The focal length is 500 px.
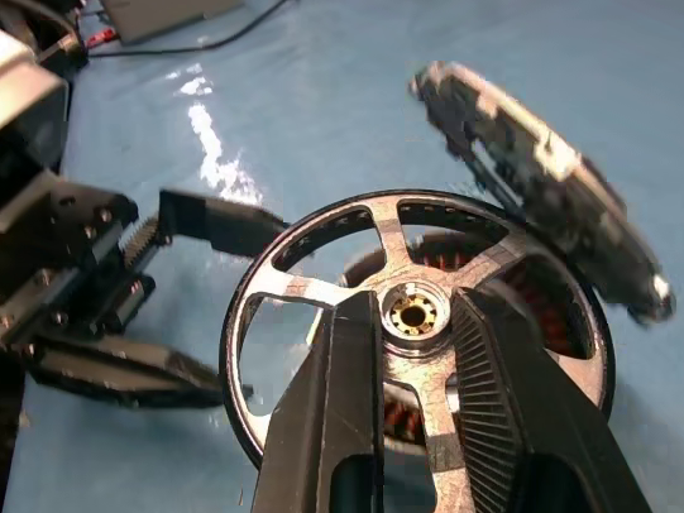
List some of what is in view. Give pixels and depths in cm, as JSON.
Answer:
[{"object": "spoked rotor", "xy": [392, 247], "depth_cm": 11.5}]

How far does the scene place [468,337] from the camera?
0.09m

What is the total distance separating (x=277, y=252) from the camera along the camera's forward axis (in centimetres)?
11.9

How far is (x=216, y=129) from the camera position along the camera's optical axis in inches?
15.42

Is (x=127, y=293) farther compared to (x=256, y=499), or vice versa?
(x=127, y=293)

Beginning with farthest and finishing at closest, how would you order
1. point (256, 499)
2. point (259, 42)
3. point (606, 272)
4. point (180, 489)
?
point (259, 42), point (180, 489), point (606, 272), point (256, 499)

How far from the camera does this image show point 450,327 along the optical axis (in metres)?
0.10

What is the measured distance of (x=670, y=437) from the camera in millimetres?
161

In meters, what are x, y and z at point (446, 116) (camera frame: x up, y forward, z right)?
(0.035, 0.123, 0.026)

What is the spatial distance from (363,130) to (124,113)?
246 millimetres

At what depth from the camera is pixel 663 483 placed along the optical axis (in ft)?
0.50

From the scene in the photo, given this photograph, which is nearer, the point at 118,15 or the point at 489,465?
the point at 489,465

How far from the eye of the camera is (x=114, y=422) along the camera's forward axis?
0.702 ft

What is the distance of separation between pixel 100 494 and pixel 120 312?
69mm

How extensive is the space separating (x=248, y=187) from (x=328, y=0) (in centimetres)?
36.0

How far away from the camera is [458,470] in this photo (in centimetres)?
8.7

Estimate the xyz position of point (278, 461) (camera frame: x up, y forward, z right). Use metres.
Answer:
(-0.025, 0.062, -0.008)
